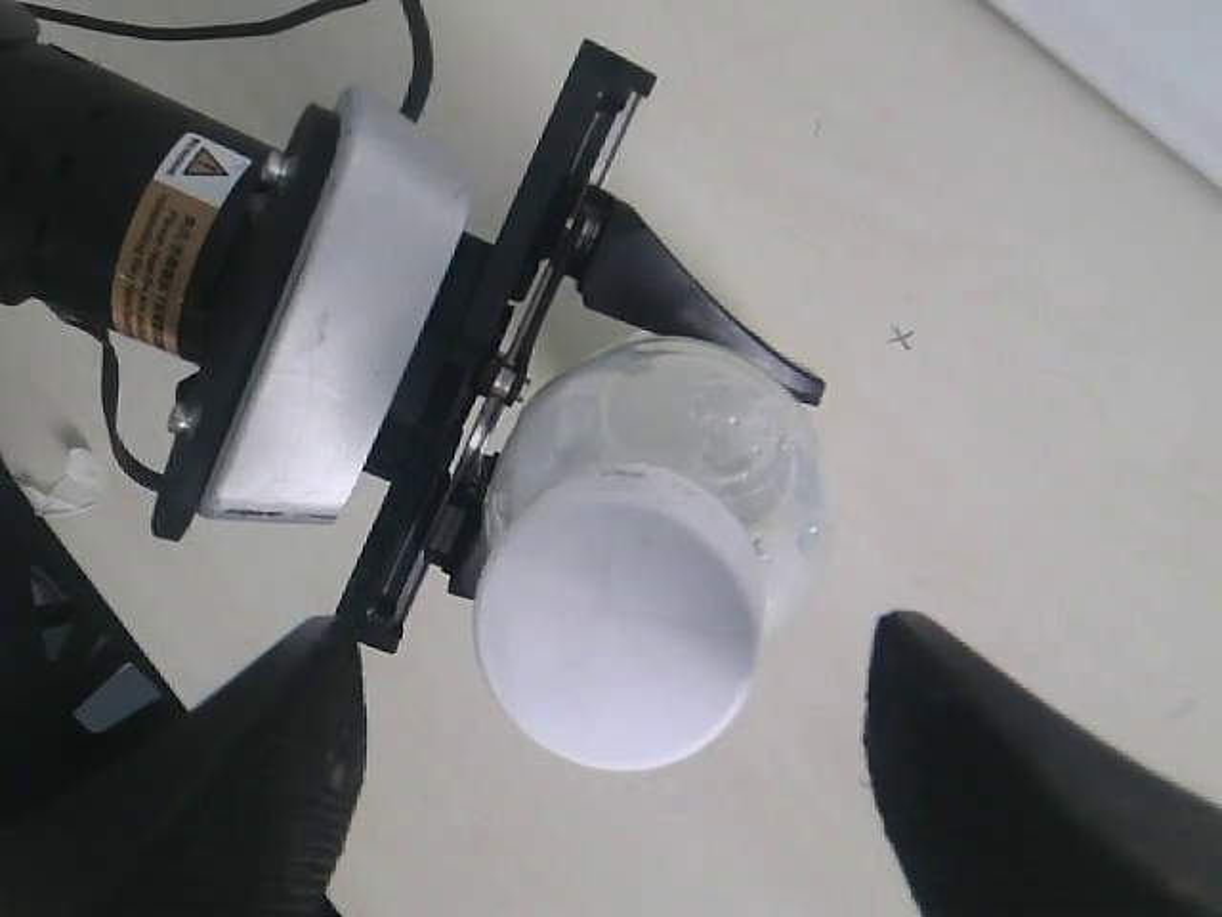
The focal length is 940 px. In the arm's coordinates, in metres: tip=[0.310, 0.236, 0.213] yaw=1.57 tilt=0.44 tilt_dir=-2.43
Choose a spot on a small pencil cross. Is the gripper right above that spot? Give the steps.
Small pencil cross: pixel (904, 341)
Going straight down, the gripper lands at: (632, 673)
Offset right in the image ≈ 0.039 m
Offset up in the image ≈ 0.058 m
Image right, in the arm's axes = (cos(yaw), sin(yaw)) = (cos(1.57), sin(1.57)) = (0.001, 1.000)
Image up, in the arm's axes = (-sin(yaw), cos(yaw)) = (-1.000, 0.001)
Move = offset right × image right + offset up × image up = 0.039 × (0.001, 1.000) + 0.058 × (-1.000, 0.001) = (-0.058, 0.039) m
New position = tip + move = (0.310, 0.236) + (-0.058, 0.039) = (0.252, 0.275) m
Length of the move = √((-0.058)² + 0.039²) = 0.070 m
Lined up (within 0.02 m)? 0.070 ≥ 0.02, so no
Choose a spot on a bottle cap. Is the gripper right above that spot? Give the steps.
Bottle cap: pixel (615, 619)
Going straight down, the gripper lands at: (632, 673)
Offset right in the image ≈ -0.003 m
Offset up in the image ≈ 0.006 m
Image right, in the arm's axes = (cos(yaw), sin(yaw)) = (cos(1.57), sin(1.57)) = (0.001, 1.000)
Image up, in the arm's axes = (-sin(yaw), cos(yaw)) = (-1.000, 0.001)
Move = offset right × image right + offset up × image up = -0.003 × (0.001, 1.000) + 0.006 × (-1.000, 0.001) = (-0.006, -0.003) m
New position = tip + move = (0.310, 0.236) + (-0.006, -0.003) = (0.304, 0.233) m
Length of the move = √((-0.006)² + (-0.003)²) = 0.007 m
Lined up (within 0.02 m)? 0.007 < 0.02, so yes
